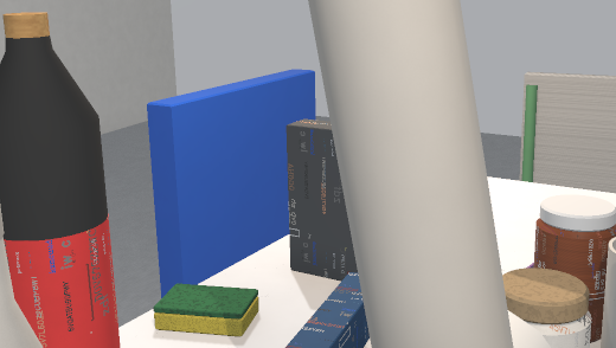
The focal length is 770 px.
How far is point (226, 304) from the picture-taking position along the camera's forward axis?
748 mm

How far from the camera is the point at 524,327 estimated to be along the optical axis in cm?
42.9

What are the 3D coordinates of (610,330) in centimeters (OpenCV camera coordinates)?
(25.2, 13.1, 64.1)

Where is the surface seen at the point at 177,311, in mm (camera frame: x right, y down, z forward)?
(-124, 131, 743)

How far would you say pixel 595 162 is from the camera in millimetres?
1876

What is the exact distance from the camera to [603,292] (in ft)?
2.257

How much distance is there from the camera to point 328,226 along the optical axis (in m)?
0.845

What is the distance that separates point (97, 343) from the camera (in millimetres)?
596

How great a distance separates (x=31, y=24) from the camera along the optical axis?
21.40 inches

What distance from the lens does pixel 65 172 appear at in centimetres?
55.1

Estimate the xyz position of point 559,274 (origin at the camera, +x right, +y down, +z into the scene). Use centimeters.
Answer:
(16.8, 6.7, 51.3)

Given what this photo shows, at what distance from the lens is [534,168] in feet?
6.392
